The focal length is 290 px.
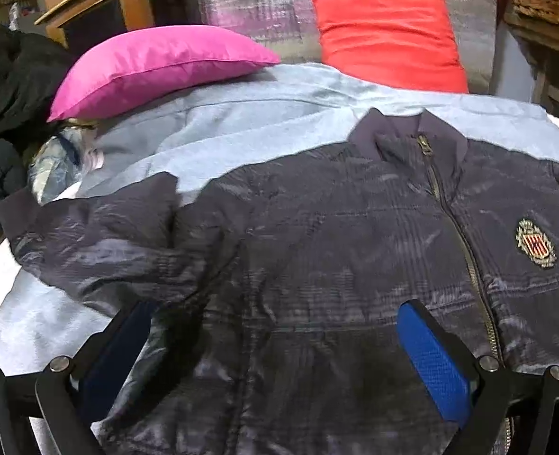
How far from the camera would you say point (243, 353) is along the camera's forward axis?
173 mm

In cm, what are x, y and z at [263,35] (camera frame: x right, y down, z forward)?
(-4.8, -60.6, 78.0)

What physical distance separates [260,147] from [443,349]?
367 millimetres

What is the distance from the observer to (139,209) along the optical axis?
244 millimetres

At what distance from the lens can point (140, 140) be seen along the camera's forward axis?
468 mm

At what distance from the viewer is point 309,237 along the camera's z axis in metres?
0.239

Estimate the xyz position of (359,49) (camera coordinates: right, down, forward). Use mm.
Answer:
(200, -436, 603)

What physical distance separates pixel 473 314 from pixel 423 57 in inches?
26.38

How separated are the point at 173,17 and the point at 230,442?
1008 mm

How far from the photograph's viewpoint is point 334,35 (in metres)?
0.634

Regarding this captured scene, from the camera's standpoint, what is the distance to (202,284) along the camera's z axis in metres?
0.197

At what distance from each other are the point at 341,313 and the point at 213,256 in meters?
0.103

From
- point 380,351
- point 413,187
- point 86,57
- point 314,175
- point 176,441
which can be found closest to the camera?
point 176,441

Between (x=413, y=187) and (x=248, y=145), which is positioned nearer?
(x=413, y=187)

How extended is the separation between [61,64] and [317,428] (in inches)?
27.15

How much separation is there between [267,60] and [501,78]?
874 millimetres

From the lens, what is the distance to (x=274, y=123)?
17.71 inches

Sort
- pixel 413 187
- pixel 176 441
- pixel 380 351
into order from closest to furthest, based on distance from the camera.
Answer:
pixel 176 441 < pixel 380 351 < pixel 413 187

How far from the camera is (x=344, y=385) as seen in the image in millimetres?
150

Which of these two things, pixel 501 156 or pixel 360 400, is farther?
pixel 501 156

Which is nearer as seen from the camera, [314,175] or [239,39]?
[314,175]

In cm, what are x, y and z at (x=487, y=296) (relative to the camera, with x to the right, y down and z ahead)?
(15.0, 5.1, 16.6)

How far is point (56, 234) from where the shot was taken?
11.78 inches
